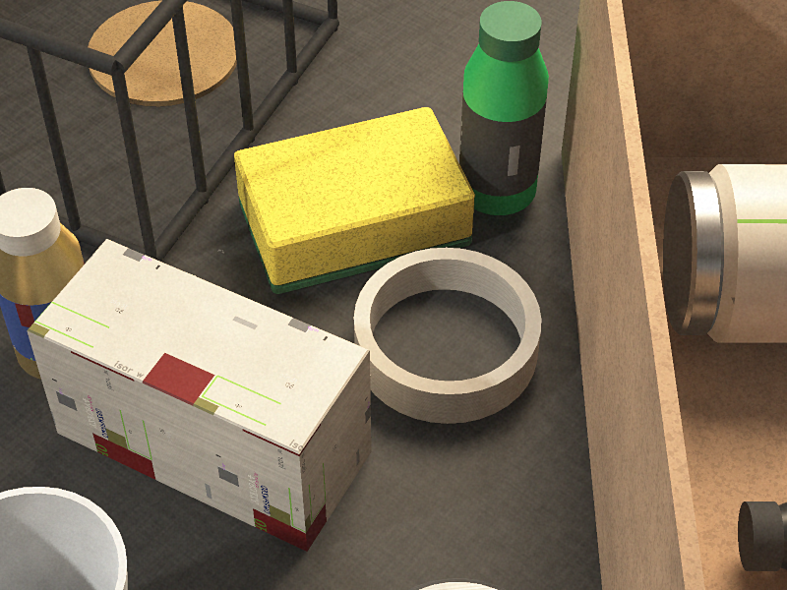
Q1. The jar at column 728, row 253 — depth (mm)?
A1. 695 mm

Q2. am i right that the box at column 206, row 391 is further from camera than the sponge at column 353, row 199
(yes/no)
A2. no

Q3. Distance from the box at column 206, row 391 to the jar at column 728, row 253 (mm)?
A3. 247 mm

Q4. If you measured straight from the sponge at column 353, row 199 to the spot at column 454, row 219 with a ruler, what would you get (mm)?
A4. 54 mm

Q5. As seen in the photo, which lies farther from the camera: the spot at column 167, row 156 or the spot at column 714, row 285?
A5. the spot at column 167, row 156

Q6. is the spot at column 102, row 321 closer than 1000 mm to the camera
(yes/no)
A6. yes

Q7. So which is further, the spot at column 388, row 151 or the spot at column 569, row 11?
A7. the spot at column 569, row 11

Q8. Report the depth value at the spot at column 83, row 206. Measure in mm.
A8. 815 mm

